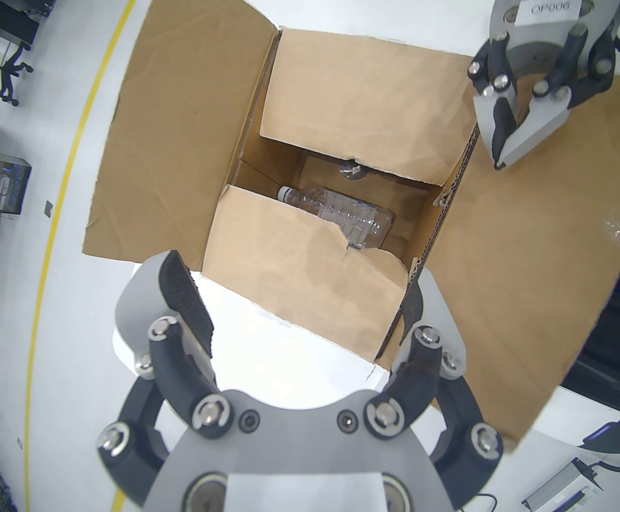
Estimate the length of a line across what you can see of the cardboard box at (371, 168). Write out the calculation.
True size ≈ 32.7 cm
Edge pixels: (329, 339), (403, 44)
Size in the image = √((403 − 329)² + (339 − 44)²) = 304 px
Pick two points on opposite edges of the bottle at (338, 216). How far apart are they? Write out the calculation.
True size ≈ 19.1 cm
Edge pixels: (278, 195), (386, 233)
Size in the image = √((386 − 278)² + (233 − 195)²) = 114 px
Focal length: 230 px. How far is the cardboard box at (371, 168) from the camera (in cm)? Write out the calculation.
Depth = focal length × true size ÷ size in the image = 230 × 32.7 ÷ 304 = 24.7 cm
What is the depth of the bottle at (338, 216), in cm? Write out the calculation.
Depth = focal length × true size ÷ size in the image = 230 × 19.1 ÷ 114 = 38.5 cm
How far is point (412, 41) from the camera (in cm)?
34.0
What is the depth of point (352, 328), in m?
0.258
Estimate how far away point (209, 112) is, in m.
0.259
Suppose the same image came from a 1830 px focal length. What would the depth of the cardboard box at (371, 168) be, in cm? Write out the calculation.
Depth = focal length × true size ÷ size in the image = 1830 × 32.7 ÷ 304 = 196.8 cm
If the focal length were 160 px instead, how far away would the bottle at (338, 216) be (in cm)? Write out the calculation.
Depth = focal length × true size ÷ size in the image = 160 × 19.1 ÷ 114 = 26.8 cm
